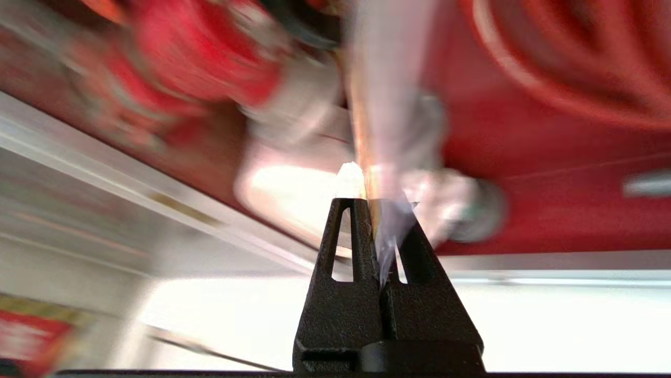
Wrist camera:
Of the spot at pixel (82, 161) and the spot at pixel (235, 138), which is a longer way from the camera? -> spot at pixel (235, 138)
Need the farther of the spot at pixel (499, 237) and the spot at pixel (606, 349) from the camera. -> spot at pixel (499, 237)
Measure how much further back the spot at pixel (118, 173) is relative to the spot at pixel (22, 113). Answer in centimetres. A rough figure will do. -> 5
Find the depth of the spot at pixel (228, 84). Answer in centimetres. A rough figure will do. -> 25
dist the spot at pixel (499, 237) to the spot at pixel (118, 173)? Answer in centimetres. A rough figure will do. -> 48
The spot at pixel (235, 138) to the spot at pixel (82, 161), how far? Answer in centimetres. A rough figure will do. -> 18
